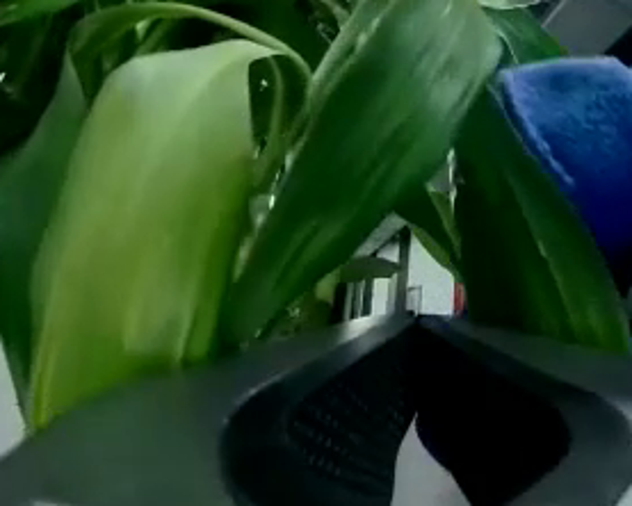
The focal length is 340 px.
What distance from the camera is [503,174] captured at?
0.068m

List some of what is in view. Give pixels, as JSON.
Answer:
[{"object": "pale green leaf", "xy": [140, 233]}]

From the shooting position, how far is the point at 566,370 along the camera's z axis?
0.210 ft

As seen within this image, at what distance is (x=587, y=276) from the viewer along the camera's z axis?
6.5cm

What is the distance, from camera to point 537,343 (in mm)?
79

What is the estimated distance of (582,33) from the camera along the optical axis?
58.24 inches

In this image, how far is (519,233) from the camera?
7.0cm

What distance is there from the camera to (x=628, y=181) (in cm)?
5.2

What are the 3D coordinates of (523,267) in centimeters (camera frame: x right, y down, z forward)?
(4.7, 0.6, 7.2)

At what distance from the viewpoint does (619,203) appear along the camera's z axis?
0.183 feet
